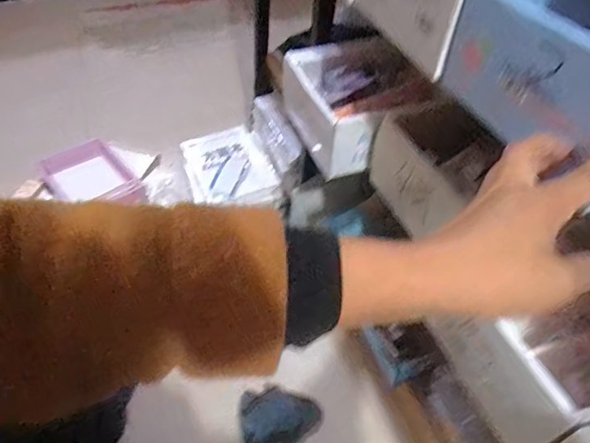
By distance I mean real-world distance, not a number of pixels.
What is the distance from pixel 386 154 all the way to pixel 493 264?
0.408m

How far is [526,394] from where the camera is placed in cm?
41.9

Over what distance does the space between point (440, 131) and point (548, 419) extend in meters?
0.350

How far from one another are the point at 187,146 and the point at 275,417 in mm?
693

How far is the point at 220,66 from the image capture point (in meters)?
1.885

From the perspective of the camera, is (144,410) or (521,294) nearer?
(521,294)

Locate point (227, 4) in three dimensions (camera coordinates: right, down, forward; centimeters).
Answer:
(-30.6, -99.1, 202.2)

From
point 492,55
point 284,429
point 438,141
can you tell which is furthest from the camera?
point 284,429

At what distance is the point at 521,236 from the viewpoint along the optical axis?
0.250 m

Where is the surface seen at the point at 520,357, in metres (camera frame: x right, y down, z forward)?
(0.194, 0.116, 0.429)

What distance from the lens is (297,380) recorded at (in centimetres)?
94.2

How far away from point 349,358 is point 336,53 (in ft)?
1.893

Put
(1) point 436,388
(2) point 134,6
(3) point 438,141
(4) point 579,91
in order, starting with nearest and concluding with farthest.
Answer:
1. (4) point 579,91
2. (3) point 438,141
3. (1) point 436,388
4. (2) point 134,6

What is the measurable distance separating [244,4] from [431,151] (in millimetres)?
1702

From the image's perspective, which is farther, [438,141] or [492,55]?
[438,141]

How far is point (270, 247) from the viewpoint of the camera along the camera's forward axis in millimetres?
249

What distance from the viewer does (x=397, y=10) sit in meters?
0.461

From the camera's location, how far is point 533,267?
0.251 m

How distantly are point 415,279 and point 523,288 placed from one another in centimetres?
5.4

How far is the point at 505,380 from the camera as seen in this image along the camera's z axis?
17.26 inches

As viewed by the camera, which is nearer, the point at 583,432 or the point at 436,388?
the point at 583,432

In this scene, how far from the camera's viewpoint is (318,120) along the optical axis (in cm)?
78.1

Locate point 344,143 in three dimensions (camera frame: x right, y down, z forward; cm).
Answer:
(7.1, -11.3, 66.2)
